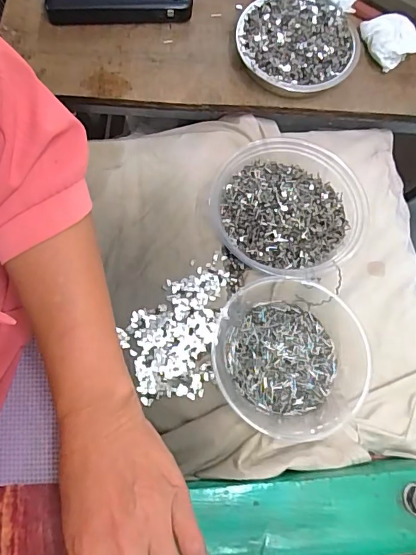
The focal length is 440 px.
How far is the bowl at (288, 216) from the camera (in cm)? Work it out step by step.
Opposite edges: (209, 205), (368, 205)
Physical size ≈ 14.7 cm
Size in the image = 368 − 209 = 159 px
Depth = focal length × physical size / size in the image = 440 × 14.7 / 159 = 40.7 cm
